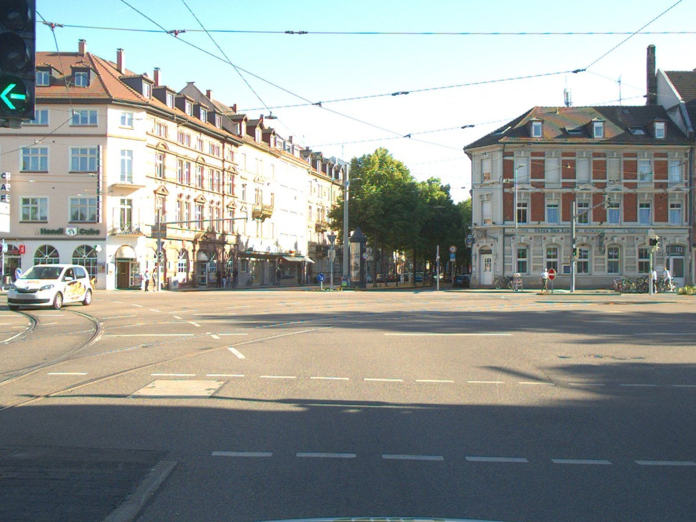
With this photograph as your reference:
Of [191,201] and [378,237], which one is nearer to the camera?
[191,201]

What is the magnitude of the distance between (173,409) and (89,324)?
451 inches

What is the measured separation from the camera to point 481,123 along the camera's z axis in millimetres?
21086

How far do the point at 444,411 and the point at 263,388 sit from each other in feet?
7.49

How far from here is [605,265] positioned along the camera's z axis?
2219 inches

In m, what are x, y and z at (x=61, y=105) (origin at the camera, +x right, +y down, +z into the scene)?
(-22.79, -11.79, 55.93)

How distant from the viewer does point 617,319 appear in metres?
20.1

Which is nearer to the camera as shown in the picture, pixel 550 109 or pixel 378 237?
pixel 550 109

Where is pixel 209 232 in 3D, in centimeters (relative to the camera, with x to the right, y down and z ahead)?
(-1357, -271, 6915)

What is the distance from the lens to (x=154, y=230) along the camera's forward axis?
57175 mm

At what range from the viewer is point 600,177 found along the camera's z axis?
2227 inches

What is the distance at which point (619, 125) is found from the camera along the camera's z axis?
193 feet

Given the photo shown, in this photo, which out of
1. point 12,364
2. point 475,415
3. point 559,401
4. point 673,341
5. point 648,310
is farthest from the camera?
point 648,310

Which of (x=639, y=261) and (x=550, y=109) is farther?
(x=550, y=109)

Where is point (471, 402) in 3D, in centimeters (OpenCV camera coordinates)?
(139, 151, 789)

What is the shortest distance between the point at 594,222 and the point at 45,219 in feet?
145

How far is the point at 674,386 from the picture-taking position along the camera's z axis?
9.32 metres

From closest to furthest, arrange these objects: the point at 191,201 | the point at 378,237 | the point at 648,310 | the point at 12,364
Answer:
the point at 12,364
the point at 648,310
the point at 191,201
the point at 378,237

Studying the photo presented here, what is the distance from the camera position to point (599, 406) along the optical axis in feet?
25.6

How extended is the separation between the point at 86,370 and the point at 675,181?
185 feet

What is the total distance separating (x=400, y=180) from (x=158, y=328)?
54.3 metres

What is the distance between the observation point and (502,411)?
24.5ft

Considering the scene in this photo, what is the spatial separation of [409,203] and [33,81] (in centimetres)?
6424
